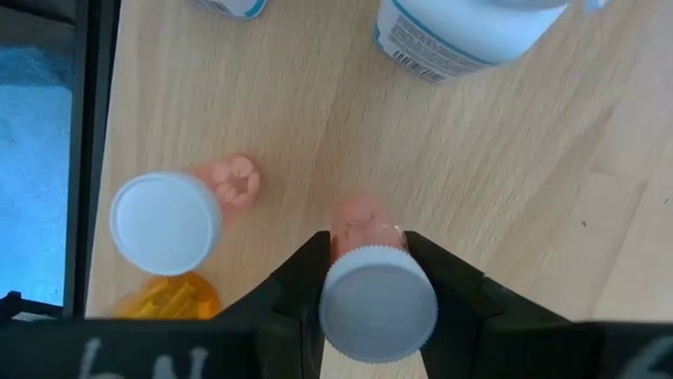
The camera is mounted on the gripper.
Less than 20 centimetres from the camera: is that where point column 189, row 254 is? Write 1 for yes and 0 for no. 1
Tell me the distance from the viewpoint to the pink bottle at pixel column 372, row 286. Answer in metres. 0.073 metres
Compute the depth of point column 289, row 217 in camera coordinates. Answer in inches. 5.8 inches
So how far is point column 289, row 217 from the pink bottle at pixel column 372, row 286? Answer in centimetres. 8.0 centimetres
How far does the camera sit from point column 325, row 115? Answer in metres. 0.138 metres
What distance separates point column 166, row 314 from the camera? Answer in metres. 0.133 metres
